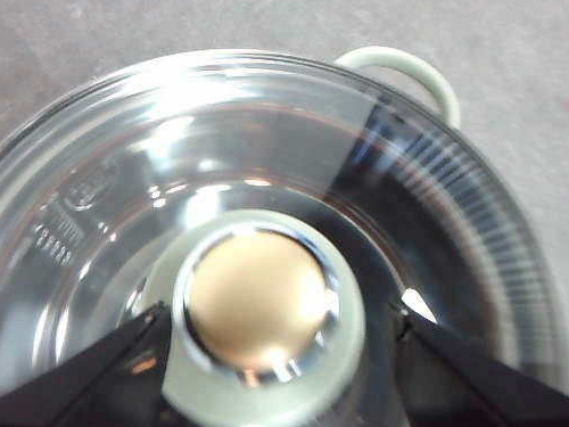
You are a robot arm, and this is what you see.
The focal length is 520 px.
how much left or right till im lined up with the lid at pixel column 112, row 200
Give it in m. left by 0.076
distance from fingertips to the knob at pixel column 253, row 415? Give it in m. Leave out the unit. 0.039
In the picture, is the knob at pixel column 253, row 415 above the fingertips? no
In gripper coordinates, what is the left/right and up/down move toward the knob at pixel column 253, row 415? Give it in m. left by 0.007; down by 0.038
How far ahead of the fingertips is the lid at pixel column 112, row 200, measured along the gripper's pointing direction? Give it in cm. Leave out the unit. 10.9
